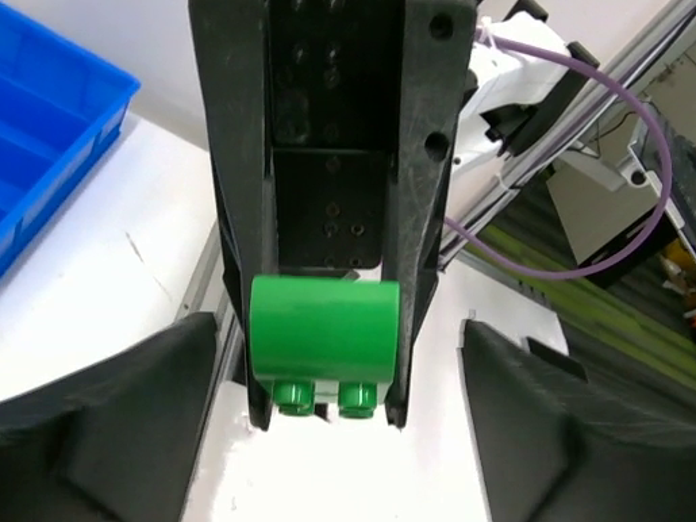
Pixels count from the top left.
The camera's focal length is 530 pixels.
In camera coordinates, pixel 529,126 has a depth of 49.5 centimeters.
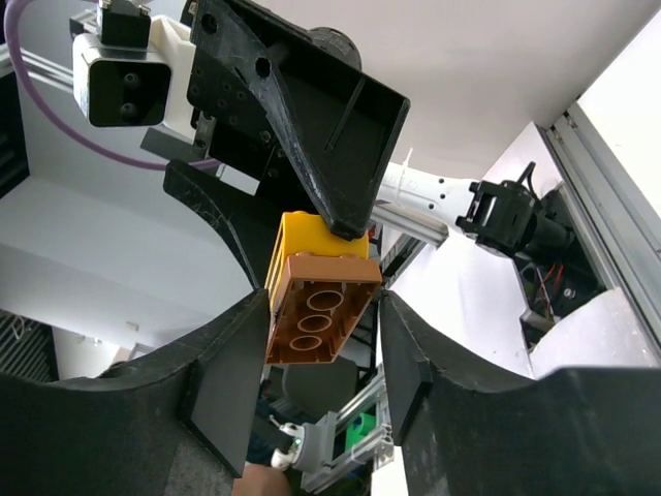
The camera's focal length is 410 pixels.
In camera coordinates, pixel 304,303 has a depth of 14.4 centimeters.
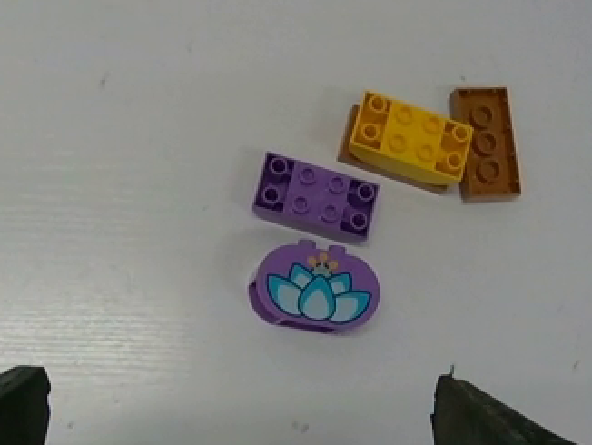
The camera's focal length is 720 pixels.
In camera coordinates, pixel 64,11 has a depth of 39.3 centimeters.
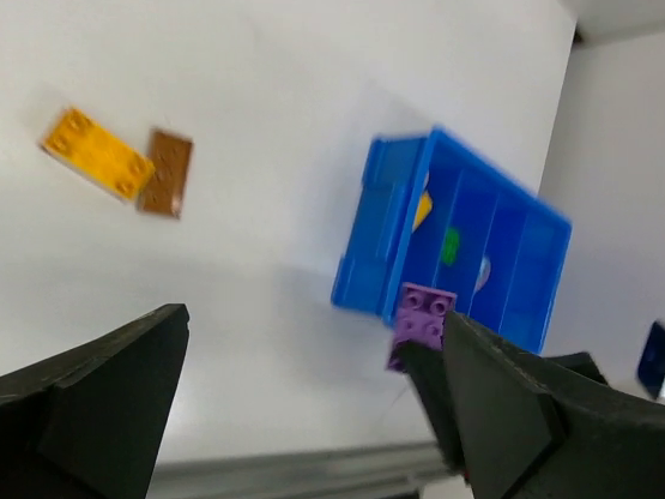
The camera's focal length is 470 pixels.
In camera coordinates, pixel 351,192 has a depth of 50.2 centimeters.
